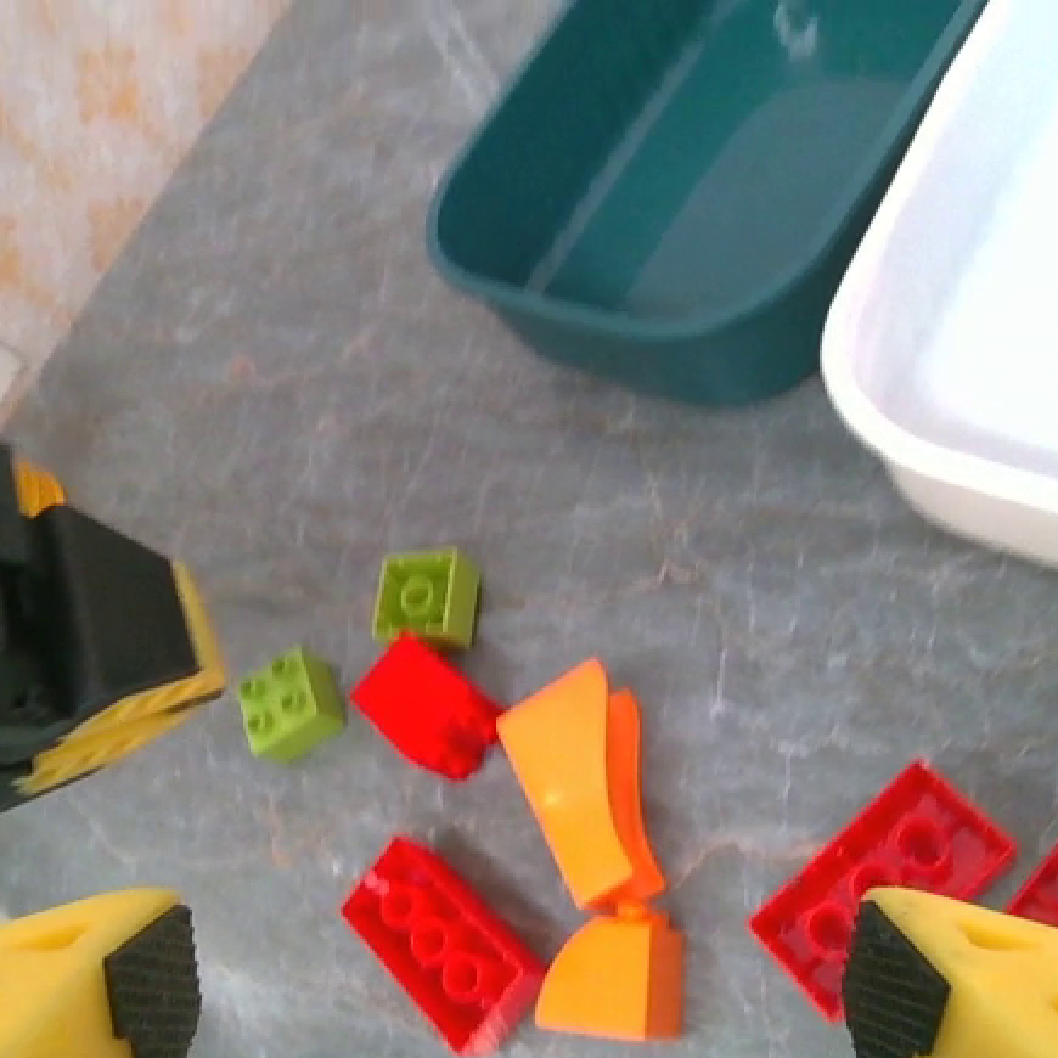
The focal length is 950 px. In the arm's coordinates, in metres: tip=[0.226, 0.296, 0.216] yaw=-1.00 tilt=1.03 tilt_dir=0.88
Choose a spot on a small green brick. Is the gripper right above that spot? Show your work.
Small green brick: pixel (293, 706)
Where the gripper would land: (860, 1032)
Gap right in the picture ≈ -0.179 m
Gap up in the picture ≈ 0.113 m
Picture right, in the arm's axes = (cos(yaw), sin(yaw)) = (cos(-1.00), sin(-1.00)) = (0.540, -0.841)
Picture up, in the arm's axes = (-sin(yaw), cos(yaw)) = (0.841, 0.540)
Move = gap right × picture right + gap up × picture up = -0.179 × (0.540, -0.841) + 0.113 × (0.841, 0.540) = (-0.002, 0.212) m
New position = tip + move = (0.226, 0.296) + (-0.002, 0.212) = (0.224, 0.508) m
Distance to move = √((-0.002)² + 0.212²) = 0.212 m
Lined up (within 0.02 m)? 0.212 ≥ 0.02, so no
